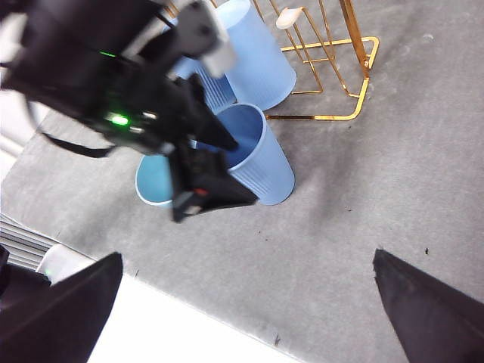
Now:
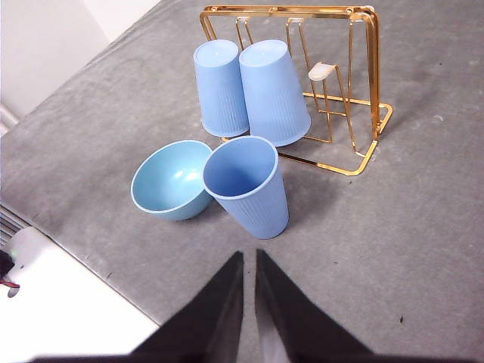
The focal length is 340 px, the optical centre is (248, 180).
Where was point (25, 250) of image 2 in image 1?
[58, 267]
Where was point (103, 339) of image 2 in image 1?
[145, 333]
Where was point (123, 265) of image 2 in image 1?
[148, 261]
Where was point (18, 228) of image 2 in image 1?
[47, 248]
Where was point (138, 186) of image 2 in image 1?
[143, 182]
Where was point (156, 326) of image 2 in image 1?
[191, 310]
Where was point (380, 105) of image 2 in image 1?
[363, 39]
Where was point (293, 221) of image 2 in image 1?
[300, 180]
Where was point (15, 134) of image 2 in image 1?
[22, 162]
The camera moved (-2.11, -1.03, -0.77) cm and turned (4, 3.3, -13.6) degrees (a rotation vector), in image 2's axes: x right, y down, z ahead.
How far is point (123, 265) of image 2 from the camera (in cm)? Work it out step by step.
Match in image 1: (148, 261)
Lens distortion: small
Without the rotation = (148, 261) rotated by (-4, -3.3, 13.6) degrees = (105, 259)
Disparity in x = 105 − 123 = -18 px
Pixels from centre = 105 − 248 = -143 px
Depth = (focal length × move right − pixels from centre × move ahead) ÷ disparity = (340 × (-2.11) − (-143) × (-0.77)) ÷ (-18) = (-717.4 − 110.11) ÷ (-18) = -827.51 ÷ (-18) = 46.0 cm
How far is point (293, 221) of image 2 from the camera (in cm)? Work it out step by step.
Match in image 1: (300, 180)
Lens distortion: small
Without the rotation = (300, 180) rotated by (-4, -3.3, 13.6) degrees = (276, 213)
Disparity in x = 276 − 293 = -17 px
Pixels from centre = 276 − 248 = 28 px
Depth = (focal length × move right − pixels from centre × move ahead) ÷ disparity = (340 × (-2.11) − 28 × (-0.77)) ÷ (-17) = (-717.4 − (-21.56)) ÷ (-17) = -695.84 ÷ (-17) = 40.9 cm
